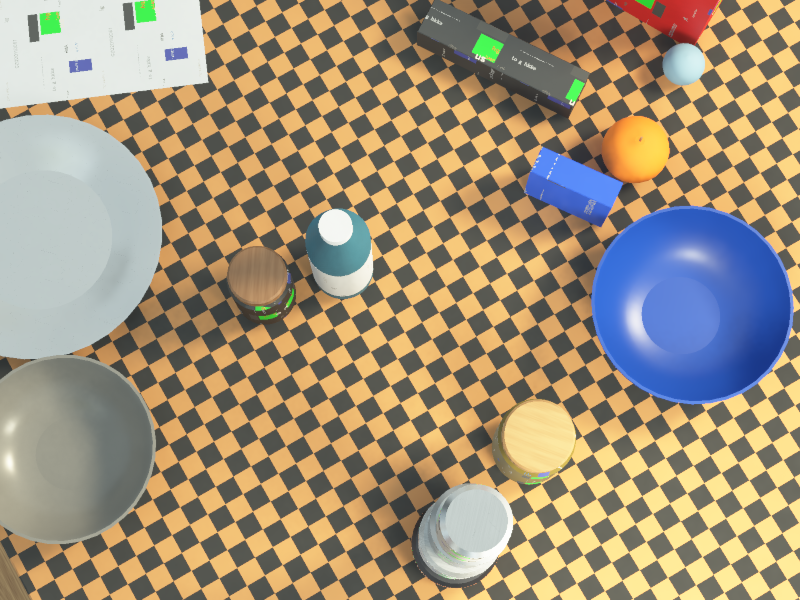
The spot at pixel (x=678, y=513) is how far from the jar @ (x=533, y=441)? Looks like 0.20 m.
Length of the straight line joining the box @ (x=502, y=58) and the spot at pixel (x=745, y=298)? That's roughly 0.34 m.
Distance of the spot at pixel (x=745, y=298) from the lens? 1.52 m, roughly.
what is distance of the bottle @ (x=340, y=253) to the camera Approximately 1.38 m.
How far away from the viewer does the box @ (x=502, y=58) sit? 1.54 m, roughly.
